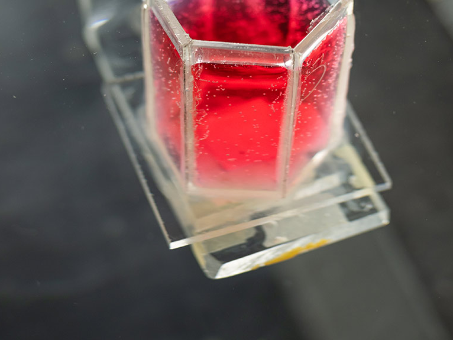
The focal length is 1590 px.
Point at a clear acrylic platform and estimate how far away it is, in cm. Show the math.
Location: (256, 221)
Endpoints: (136, 171), (385, 221)
Size in pixels = √((385 − 136)² + (221 − 171)²) = 254 px
Physical size ≈ 3.0 cm
Distance = focal length × physical size / size in pixels = 1590 × 3.0 / 254 = 18.8 cm
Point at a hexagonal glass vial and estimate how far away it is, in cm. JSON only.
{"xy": [245, 64], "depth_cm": 16.9}
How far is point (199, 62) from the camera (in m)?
0.17
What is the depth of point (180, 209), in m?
0.18
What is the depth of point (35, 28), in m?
0.20
